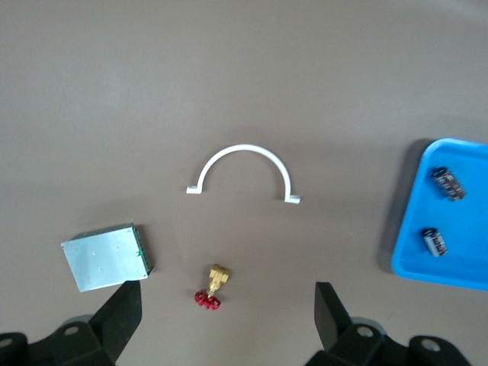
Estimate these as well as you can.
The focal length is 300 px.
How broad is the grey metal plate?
0.137 m
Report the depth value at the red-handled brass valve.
0.549 m
